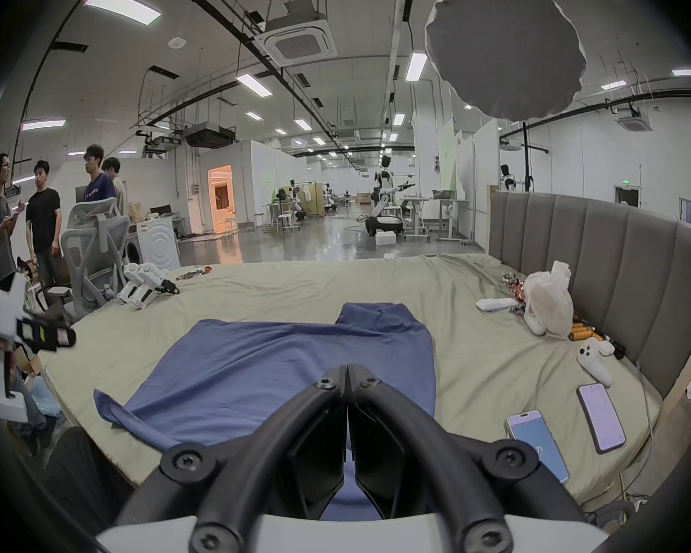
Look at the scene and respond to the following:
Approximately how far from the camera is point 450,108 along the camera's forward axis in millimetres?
4516

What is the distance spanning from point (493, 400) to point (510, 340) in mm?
206

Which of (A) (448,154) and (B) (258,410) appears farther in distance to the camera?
(A) (448,154)

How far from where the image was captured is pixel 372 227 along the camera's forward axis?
13.674 ft

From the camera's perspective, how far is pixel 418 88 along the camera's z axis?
453.3 centimetres

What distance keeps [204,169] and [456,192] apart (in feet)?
25.24

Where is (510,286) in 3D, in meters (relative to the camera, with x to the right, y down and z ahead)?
(0.596, 0.041, 0.683)

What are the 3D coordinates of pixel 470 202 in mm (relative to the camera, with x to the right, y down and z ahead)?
(2041, -1188, 3213)

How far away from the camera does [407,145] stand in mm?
6437

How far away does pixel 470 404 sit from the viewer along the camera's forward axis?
31.1cm

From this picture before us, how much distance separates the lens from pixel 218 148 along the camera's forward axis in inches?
240.13

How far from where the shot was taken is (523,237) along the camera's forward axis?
2.443 feet

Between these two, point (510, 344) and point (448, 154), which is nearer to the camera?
point (510, 344)

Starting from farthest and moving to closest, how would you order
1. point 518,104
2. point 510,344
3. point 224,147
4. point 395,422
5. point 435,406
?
point 224,147
point 518,104
point 510,344
point 435,406
point 395,422

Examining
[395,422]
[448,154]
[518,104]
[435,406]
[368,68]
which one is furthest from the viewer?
[368,68]

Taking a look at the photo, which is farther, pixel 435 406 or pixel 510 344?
pixel 510 344

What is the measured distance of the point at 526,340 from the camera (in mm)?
425

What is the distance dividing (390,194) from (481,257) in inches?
130.64

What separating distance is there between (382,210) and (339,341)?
406.5 centimetres

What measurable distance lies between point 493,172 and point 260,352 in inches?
118.29

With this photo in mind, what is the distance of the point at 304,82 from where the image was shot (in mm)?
5623

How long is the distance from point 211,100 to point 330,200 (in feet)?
17.47

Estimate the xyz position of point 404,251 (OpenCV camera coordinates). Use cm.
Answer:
(84.9, -35.5, 318.6)
